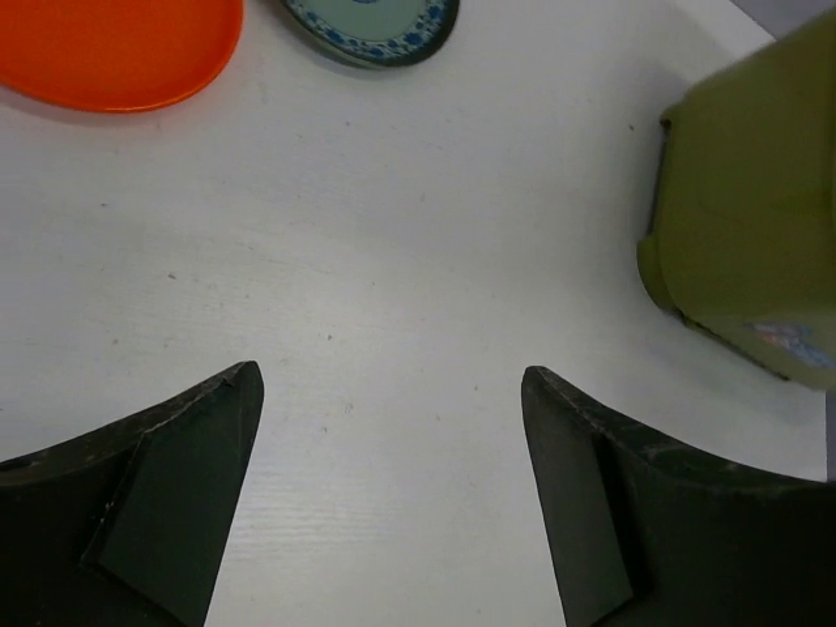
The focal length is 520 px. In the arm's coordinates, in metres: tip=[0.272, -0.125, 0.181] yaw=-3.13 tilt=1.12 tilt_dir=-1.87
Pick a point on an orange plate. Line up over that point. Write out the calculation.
Orange plate: pixel (88, 55)
Going straight down, the gripper lands at: (245, 383)
Gap right in the picture ≈ -0.089 m
Gap up in the picture ≈ 0.162 m
Picture right, in the arm's axes = (cos(yaw), sin(yaw)) = (cos(-3.13), sin(-3.13)) = (-1.000, -0.012)
Picture up, in the arm's axes = (-sin(yaw), cos(yaw)) = (0.012, -1.000)
Move = gap right × picture right + gap up × picture up = -0.089 × (-1.000, -0.012) + 0.162 × (0.012, -1.000) = (0.091, -0.161) m
New position = tip + move = (0.272, -0.125) + (0.091, -0.161) = (0.363, -0.286) m
Length of the move = √(0.091² + (-0.161)²) = 0.185 m
Lined up already (within 0.02 m)? 0.185 ≥ 0.02, so no
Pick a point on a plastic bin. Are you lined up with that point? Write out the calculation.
Plastic bin: pixel (738, 248)
Going straight down, the gripper lands at: (245, 383)
Gap right in the picture ≈ 0.330 m
Gap up in the picture ≈ 0.100 m
Picture right, in the arm's axes = (cos(yaw), sin(yaw)) = (cos(-3.13), sin(-3.13)) = (-1.000, -0.012)
Picture up, in the arm's axes = (-sin(yaw), cos(yaw)) = (0.012, -1.000)
Move = gap right × picture right + gap up × picture up = 0.330 × (-1.000, -0.012) + 0.100 × (0.012, -1.000) = (-0.329, -0.104) m
New position = tip + move = (0.272, -0.125) + (-0.329, -0.104) = (-0.057, -0.229) m
Length of the move = √((-0.329)² + (-0.104)²) = 0.345 m
Lined up (within 0.02 m)? 0.345 ≥ 0.02, so no
